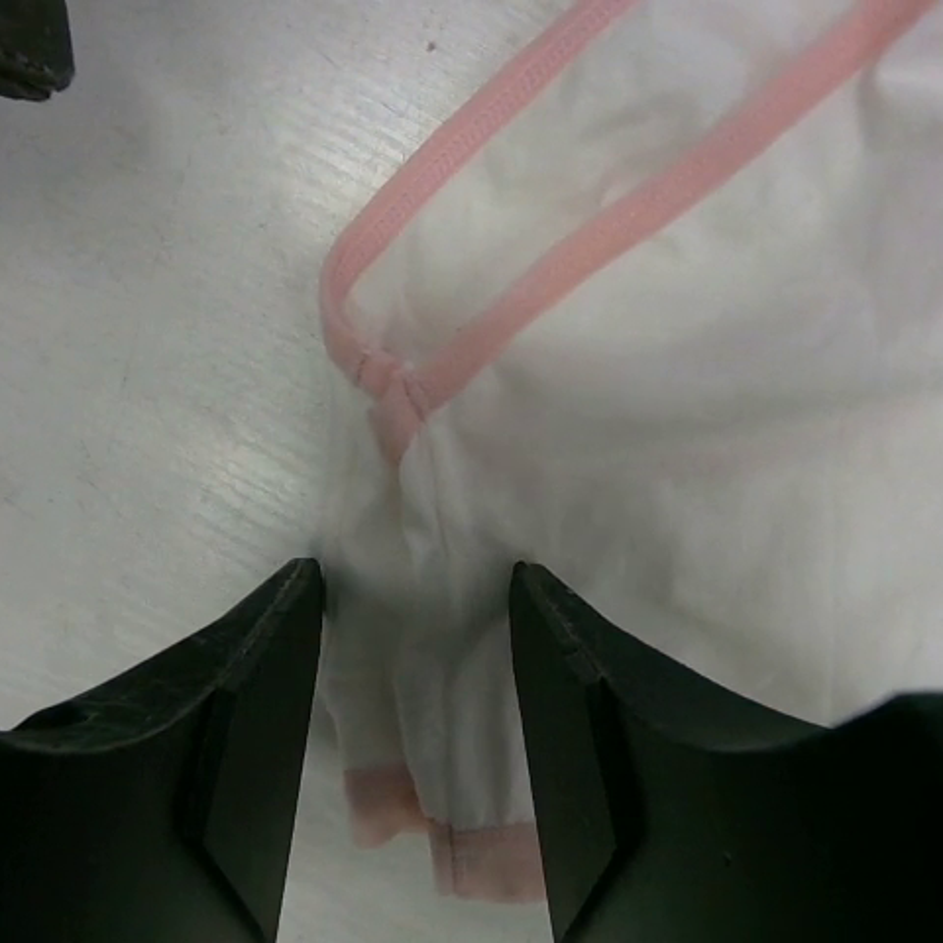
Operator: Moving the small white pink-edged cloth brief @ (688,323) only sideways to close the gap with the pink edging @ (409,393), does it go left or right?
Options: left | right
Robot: left
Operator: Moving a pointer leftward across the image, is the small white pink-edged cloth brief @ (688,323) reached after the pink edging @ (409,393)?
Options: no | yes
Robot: no
